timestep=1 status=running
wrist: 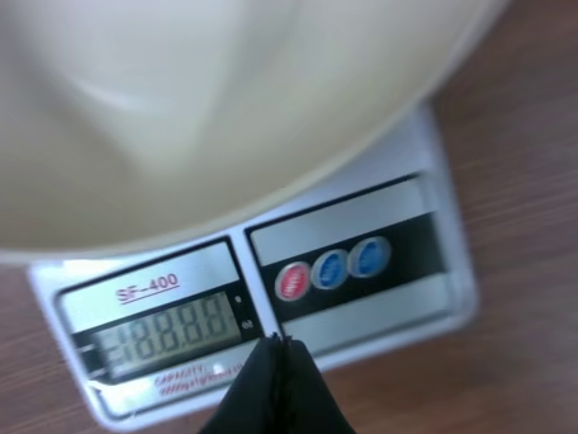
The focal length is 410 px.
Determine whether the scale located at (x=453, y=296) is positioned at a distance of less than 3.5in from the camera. nope
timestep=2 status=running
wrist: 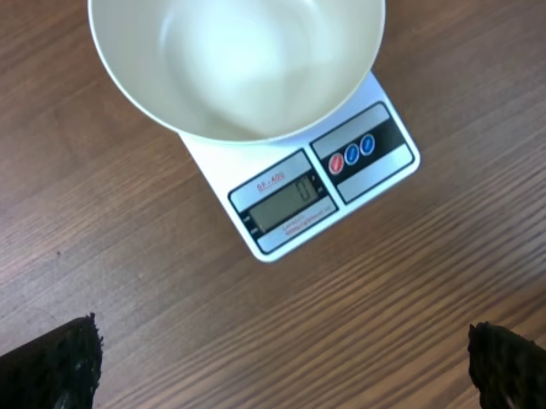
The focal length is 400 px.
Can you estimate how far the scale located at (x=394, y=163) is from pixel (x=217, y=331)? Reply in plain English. Looks like 7.5in.
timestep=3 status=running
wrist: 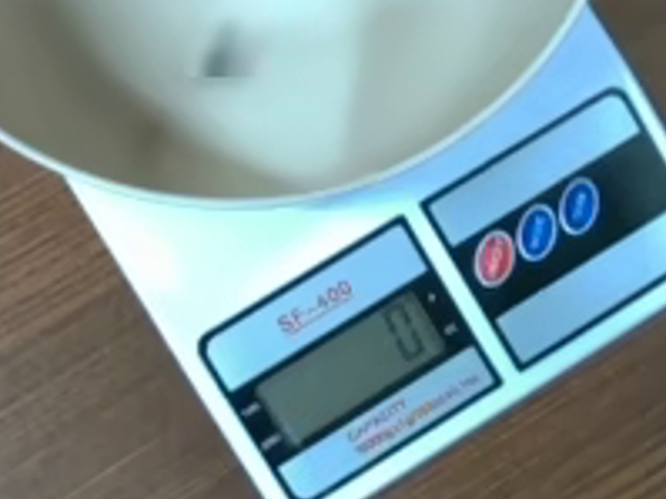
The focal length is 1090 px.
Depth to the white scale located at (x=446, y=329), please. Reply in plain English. Roughly 12.0in from the viewpoint.
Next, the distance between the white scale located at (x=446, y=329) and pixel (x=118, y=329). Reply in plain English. 3.8in
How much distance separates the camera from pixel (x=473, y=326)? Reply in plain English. Maybe 12.0in.
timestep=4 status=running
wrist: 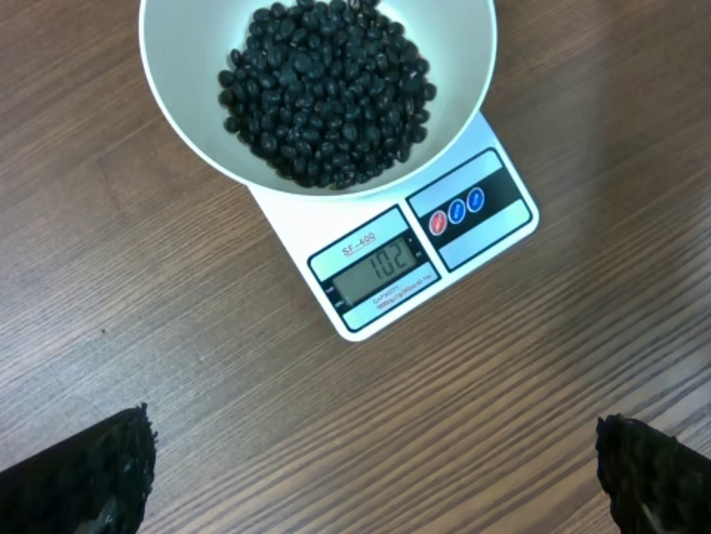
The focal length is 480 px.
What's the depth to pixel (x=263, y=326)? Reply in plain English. Maybe 12.6in.
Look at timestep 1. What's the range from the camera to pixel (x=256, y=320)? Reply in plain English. The depth is 6.0in.
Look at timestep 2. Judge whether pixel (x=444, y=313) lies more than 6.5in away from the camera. yep
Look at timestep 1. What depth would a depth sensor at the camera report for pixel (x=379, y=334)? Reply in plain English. Around 6.1in.
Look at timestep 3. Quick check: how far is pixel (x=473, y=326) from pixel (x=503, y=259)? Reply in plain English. It comes to 0.8in.
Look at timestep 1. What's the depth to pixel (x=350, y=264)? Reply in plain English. It's 5.9in away.
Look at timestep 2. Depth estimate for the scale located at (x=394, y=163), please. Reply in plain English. Somewhere near 12.1in.
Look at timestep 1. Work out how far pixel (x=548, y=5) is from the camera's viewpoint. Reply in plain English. The camera is 6.5in from pixel (x=548, y=5).
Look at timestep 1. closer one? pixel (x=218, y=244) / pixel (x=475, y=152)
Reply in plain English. Pixel (x=218, y=244) is closer to the camera.
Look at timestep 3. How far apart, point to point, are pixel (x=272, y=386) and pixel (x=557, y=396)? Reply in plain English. Just about 3.4in.
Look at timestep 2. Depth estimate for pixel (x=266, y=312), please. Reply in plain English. 12.5in.
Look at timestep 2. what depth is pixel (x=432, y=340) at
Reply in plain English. It's 12.5in away.
